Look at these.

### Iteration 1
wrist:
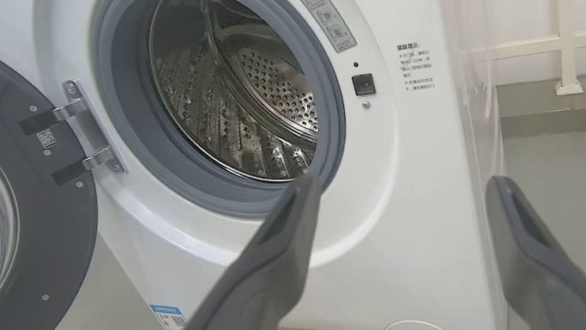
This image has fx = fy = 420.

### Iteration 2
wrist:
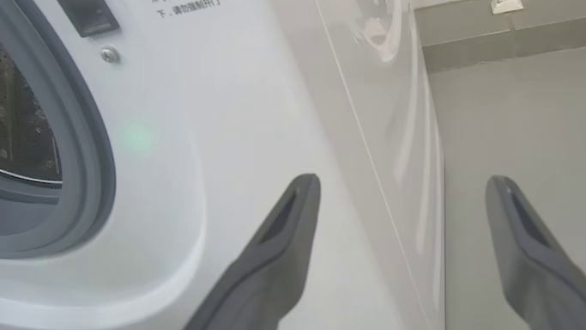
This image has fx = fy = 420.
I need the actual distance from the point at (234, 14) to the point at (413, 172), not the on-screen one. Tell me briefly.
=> I get 29.5 centimeters.
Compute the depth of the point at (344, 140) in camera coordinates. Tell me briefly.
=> Roughly 24.0 centimeters.
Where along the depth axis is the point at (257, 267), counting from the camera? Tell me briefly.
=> About 8.3 centimeters.
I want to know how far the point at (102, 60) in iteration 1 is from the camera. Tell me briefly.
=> Depth: 58.5 centimeters.
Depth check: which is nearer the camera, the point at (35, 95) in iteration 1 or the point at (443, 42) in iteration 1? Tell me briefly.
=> The point at (443, 42) in iteration 1.
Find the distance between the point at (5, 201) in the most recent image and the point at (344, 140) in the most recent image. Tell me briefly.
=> Straight line: 35.6 centimeters.
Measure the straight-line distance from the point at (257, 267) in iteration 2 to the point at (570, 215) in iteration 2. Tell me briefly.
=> About 61.0 centimeters.
